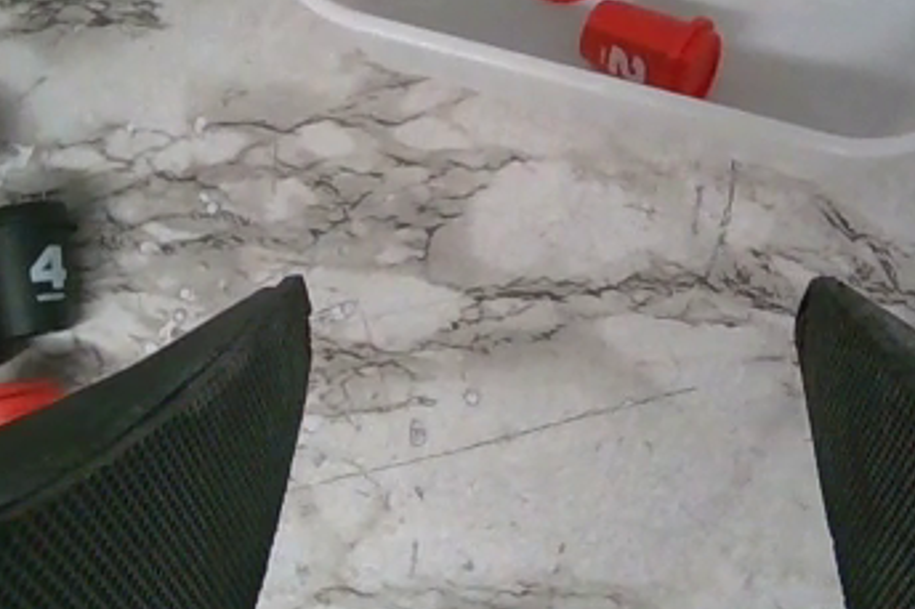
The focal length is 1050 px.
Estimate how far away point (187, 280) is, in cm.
37.1
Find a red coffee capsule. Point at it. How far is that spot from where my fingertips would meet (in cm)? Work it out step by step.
Where the fingertips would meet: at (529, 313), depth ≈ 14.9 cm
Red coffee capsule: at (645, 46), depth ≈ 35.4 cm
Ahead = object depth − fingertip depth = 35.4 − 14.9 = 20.5 cm
Right of the fingertips ≈ 3.1 cm
Down from the fingertips ≈ -6.5 cm
Total distance = √(ahead² + right² + down²) = √(20.5² + 3.1² + (-6.5)²) = 21.7 cm
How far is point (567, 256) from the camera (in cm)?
36.7
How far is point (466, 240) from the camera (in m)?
0.371
